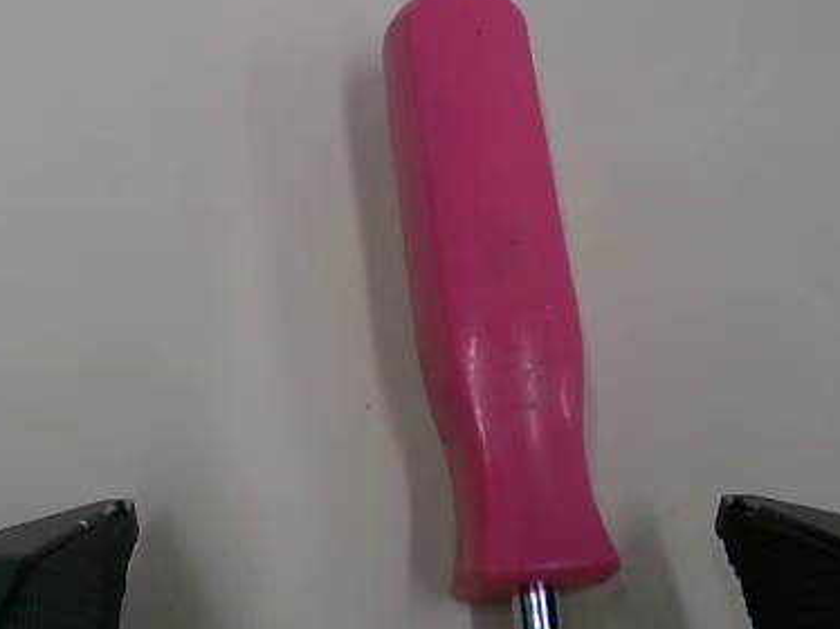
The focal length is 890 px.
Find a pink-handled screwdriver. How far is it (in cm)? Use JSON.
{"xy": [492, 297], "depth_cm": 10.9}
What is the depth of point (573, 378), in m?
0.108
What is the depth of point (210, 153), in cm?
13.1
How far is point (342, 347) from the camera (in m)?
0.121
